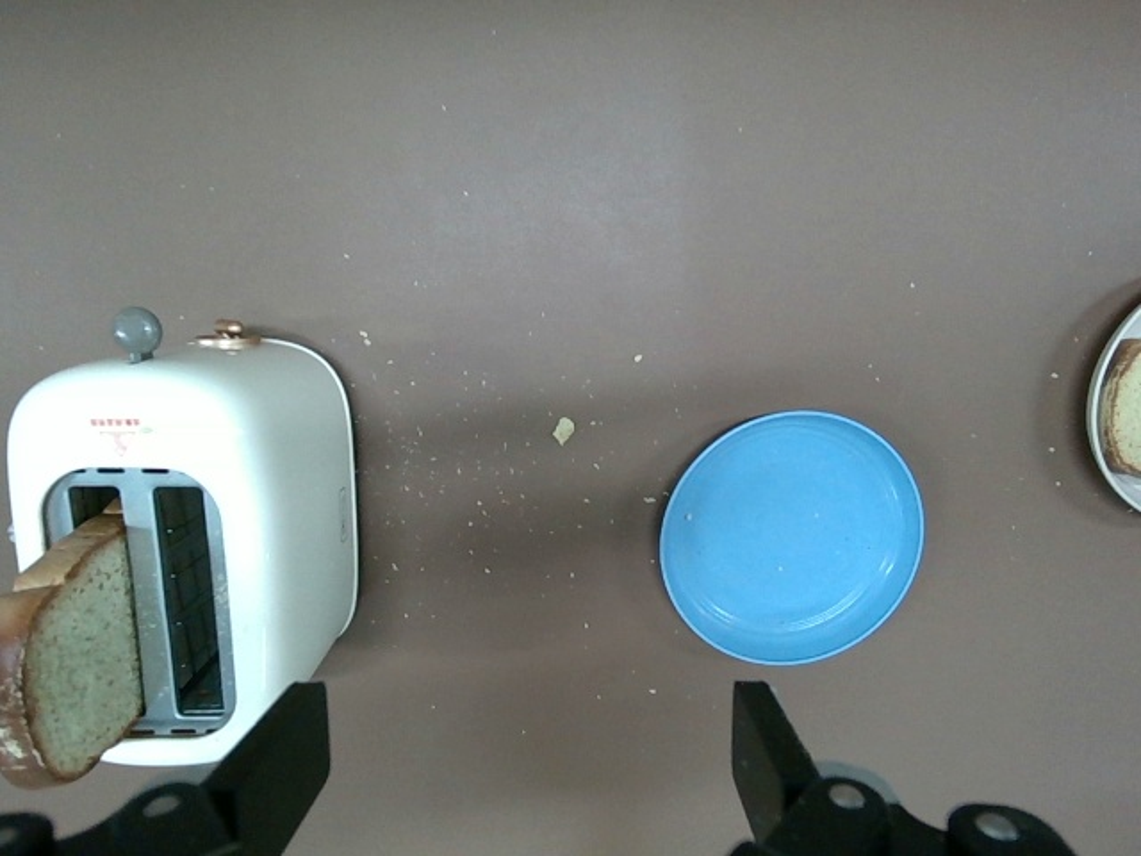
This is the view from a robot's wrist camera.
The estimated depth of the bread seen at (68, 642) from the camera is 31.2 cm.
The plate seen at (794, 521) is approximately 19.9 cm in width.
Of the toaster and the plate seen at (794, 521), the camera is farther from the plate.
